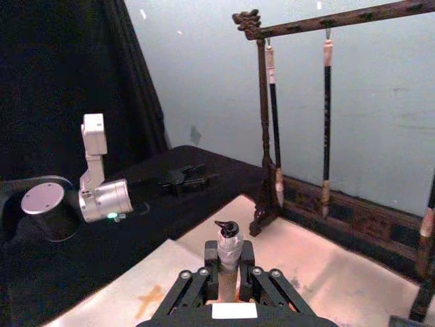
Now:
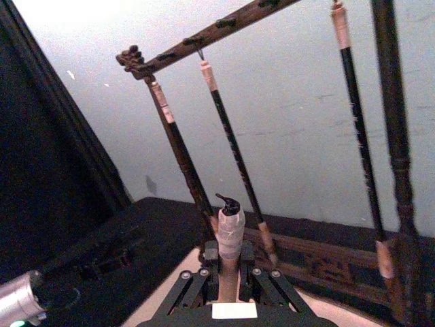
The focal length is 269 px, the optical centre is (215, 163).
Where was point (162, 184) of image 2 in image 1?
[207, 137]
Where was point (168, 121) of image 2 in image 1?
[270, 82]
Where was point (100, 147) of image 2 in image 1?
[152, 90]
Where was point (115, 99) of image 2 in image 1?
[185, 47]
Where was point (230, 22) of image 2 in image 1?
[368, 14]
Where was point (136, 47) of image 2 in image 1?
[257, 11]
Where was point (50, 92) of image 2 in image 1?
[118, 27]
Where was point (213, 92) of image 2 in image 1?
[326, 67]
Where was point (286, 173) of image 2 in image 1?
[337, 149]
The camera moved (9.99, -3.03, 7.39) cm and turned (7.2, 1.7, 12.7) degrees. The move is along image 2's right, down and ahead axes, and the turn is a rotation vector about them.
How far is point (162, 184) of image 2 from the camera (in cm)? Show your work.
Match in image 1: (207, 137)
Lens distortion: small
With the camera's turn undone = (207, 137) rotated by (-7.2, -1.7, -12.7) degrees = (197, 174)
Shift in x = 197 - 162 = 35 px
Pixels from centre = 197 - 215 = -18 px
Depth = (focal length * move right - pixels from centre * move ahead) / shift = (269 * 9.99 - (-18) * 7.39) / 35 = (2687.31 - (-133.02)) / 35 = 2820.33 / 35 = 80.6 cm
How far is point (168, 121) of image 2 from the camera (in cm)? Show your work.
Match in image 1: (270, 82)
Lens distortion: small
With the camera's turn undone = (270, 82) rotated by (-7.2, -1.7, -12.7) degrees = (245, 109)
Shift in x = 245 - 168 = 77 px
Pixels from centre = 245 - 215 = 30 px
Depth = (focal length * move right - pixels from centre * move ahead) / shift = (269 * 9.99 - 30 * 7.39) / 77 = (2687.31 - 221.7) / 77 = 2465.61 / 77 = 32.0 cm
